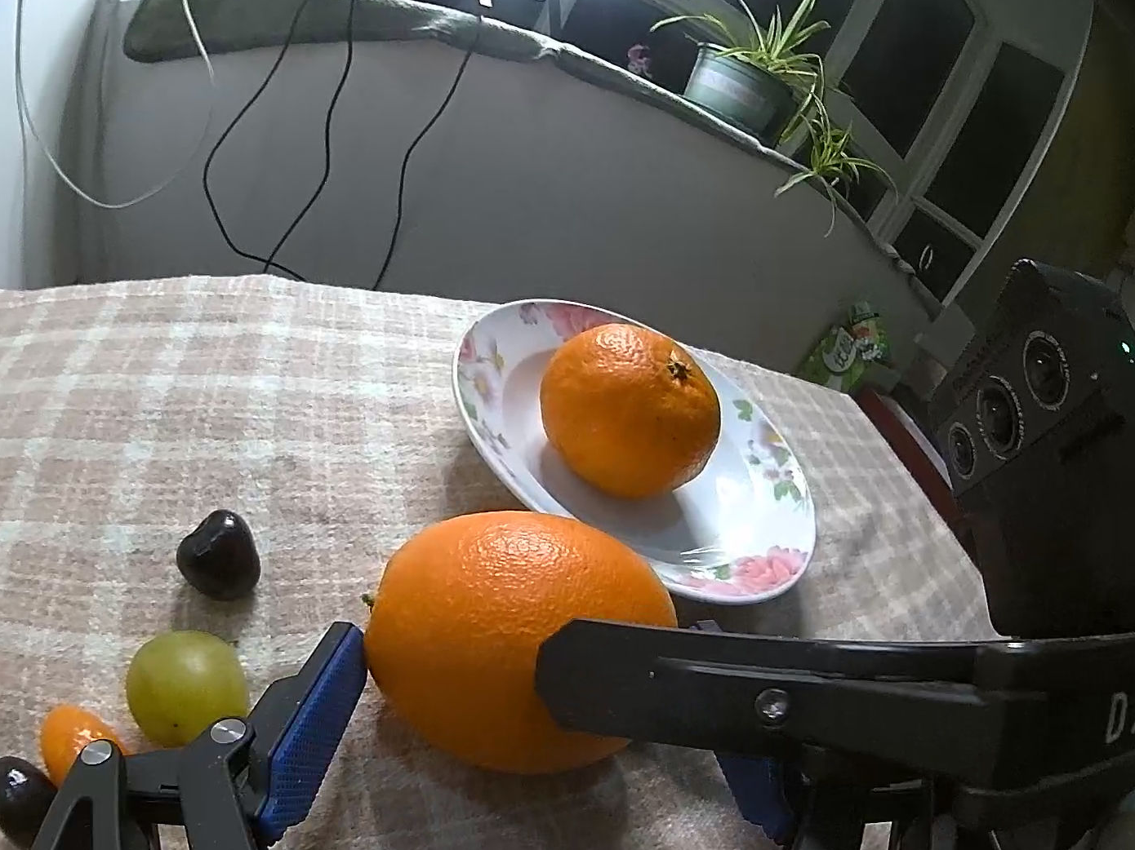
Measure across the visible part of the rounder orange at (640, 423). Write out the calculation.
Real span ≈ 7.1 cm
Edge pixels: (562, 345), (694, 476)
Span in pixels = sqrt((694 - 562)^2 + (476 - 345)^2) = 186 px
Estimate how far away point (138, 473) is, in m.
0.14
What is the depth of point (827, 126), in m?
0.39
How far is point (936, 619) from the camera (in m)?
0.26
